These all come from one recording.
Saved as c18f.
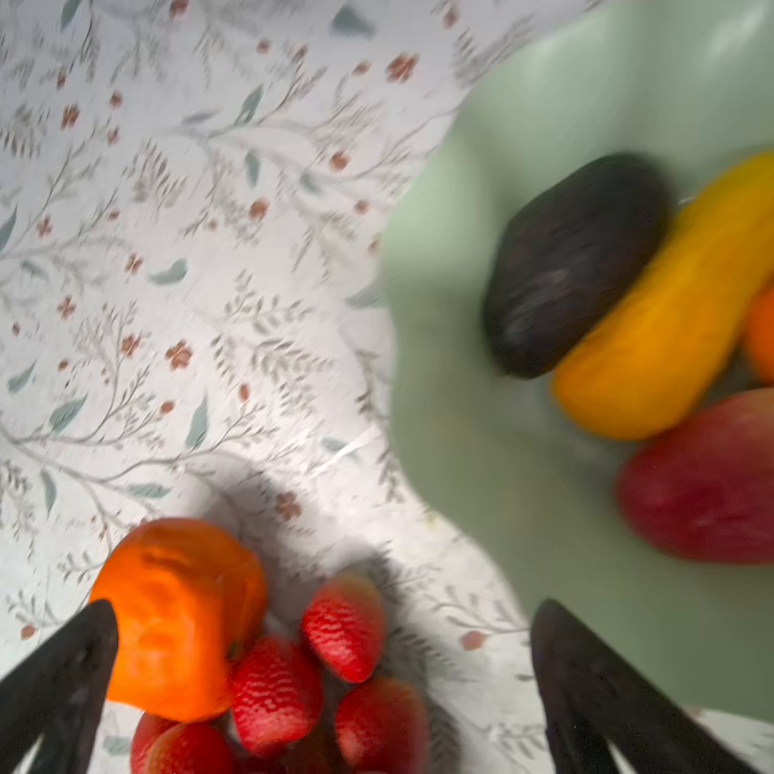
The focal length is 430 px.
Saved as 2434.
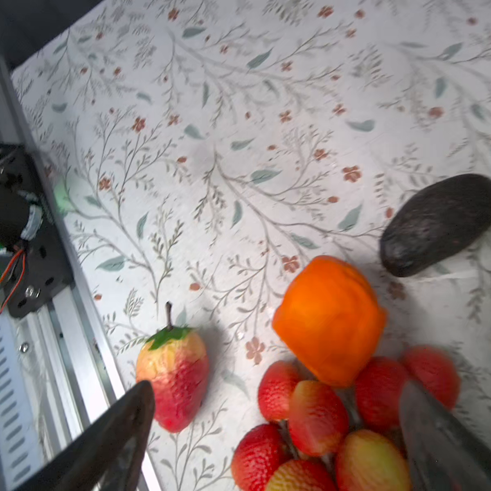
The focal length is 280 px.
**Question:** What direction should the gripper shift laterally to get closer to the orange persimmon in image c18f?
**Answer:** left

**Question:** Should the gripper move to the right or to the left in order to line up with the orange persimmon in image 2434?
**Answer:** right

